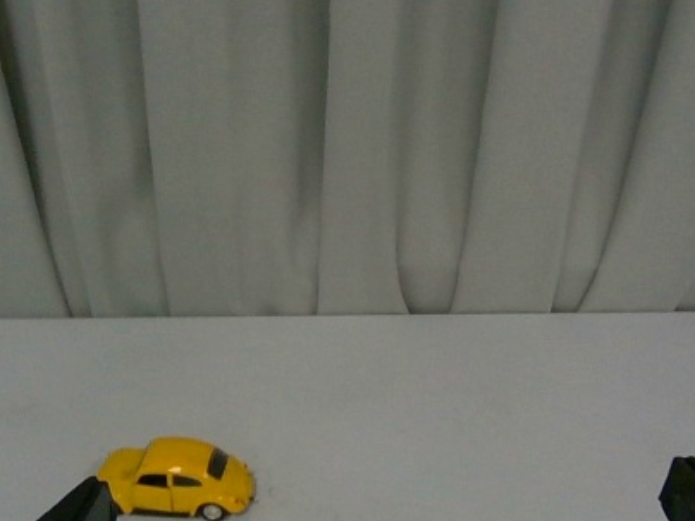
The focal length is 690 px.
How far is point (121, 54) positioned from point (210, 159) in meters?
0.104

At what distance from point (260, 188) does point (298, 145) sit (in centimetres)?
4.5

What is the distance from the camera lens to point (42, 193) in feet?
1.879

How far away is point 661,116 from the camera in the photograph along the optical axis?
0.549 m

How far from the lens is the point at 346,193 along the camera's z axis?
1.844 feet

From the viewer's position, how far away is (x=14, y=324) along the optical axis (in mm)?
634

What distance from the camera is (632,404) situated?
583mm

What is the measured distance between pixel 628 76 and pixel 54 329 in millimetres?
548

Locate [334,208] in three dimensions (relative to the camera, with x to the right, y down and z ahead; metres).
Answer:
(-0.011, -0.041, 0.565)

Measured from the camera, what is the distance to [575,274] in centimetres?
62.4

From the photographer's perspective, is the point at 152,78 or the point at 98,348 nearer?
the point at 152,78

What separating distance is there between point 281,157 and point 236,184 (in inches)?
1.66

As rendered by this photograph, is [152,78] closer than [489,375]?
Yes

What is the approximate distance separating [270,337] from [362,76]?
24.8 cm

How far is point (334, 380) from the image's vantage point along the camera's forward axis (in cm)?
59.3

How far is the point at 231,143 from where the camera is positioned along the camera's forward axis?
534 millimetres

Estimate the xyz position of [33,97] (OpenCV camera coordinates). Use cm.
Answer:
(-24.8, -12.9, 53.8)

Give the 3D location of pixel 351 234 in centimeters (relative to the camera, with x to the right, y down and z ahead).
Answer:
(0.3, -2.0, 57.1)

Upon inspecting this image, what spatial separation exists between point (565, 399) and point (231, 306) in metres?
0.294

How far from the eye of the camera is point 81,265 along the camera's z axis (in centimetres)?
57.2
